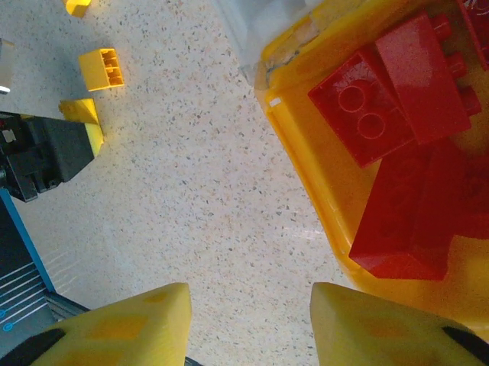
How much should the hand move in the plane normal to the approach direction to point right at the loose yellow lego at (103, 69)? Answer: left 125 millimetres / up 50 millimetres
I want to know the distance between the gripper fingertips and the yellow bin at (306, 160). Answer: ~80 millimetres
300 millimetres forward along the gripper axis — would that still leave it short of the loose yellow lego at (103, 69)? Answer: no
